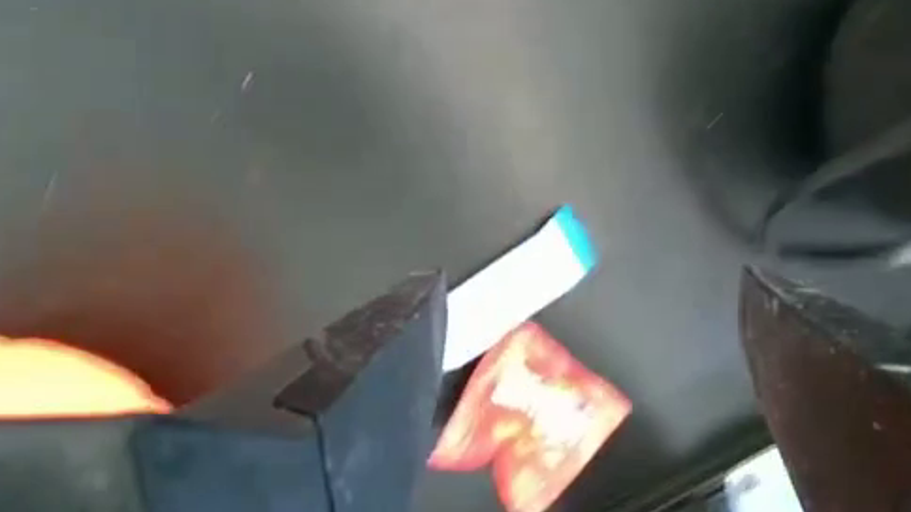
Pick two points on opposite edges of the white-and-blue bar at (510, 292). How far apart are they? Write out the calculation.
True span ≈ 3.2 cm
Edges: (488, 262), (528, 317)
Apparent span = √((528 - 488)² + (317 - 262)²) = 68 px
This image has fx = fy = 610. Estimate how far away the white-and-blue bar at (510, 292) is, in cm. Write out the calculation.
Distance = focal length × true span / apparent span = 610 × 3.2 / 68 = 28.7 cm
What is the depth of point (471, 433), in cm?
29.0
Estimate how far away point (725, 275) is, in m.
0.319
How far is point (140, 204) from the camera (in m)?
0.231
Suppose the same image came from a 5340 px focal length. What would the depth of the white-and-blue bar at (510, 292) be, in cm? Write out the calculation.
Distance = focal length × true span / apparent span = 5340 × 3.2 / 68 = 251.3 cm
